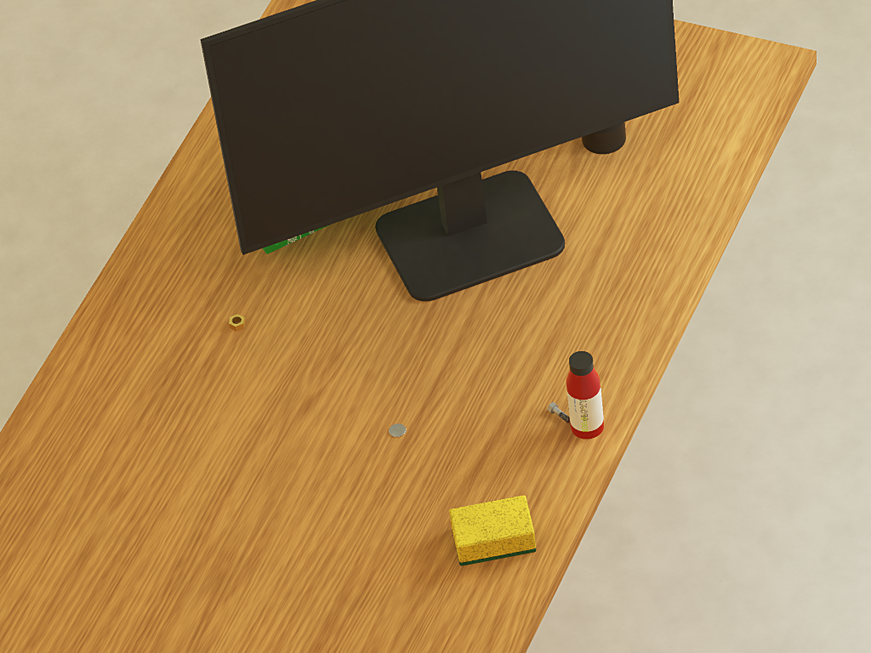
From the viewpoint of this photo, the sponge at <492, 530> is 16 feet away.
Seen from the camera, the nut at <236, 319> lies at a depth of 17 feet.
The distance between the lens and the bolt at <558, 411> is 16 feet.
